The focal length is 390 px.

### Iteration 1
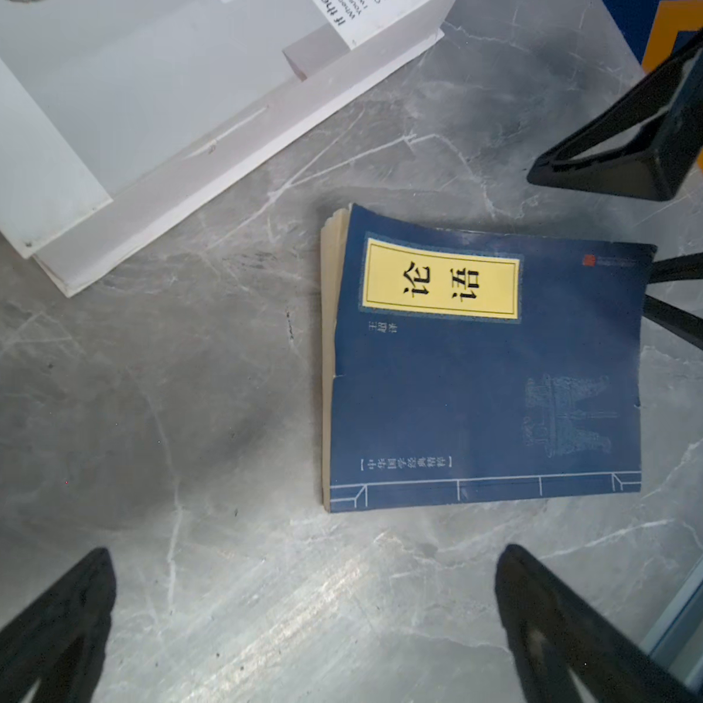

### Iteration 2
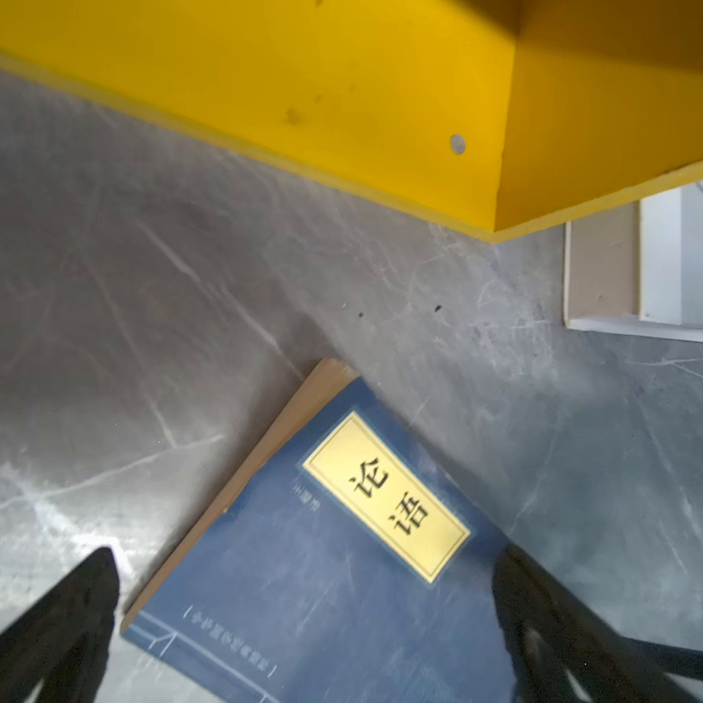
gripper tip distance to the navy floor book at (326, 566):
97 millimeters
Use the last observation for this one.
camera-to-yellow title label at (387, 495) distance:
187 millimeters
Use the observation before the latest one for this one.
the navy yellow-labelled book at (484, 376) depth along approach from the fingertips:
112 millimeters
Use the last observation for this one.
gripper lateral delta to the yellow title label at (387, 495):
right: 40 millimeters
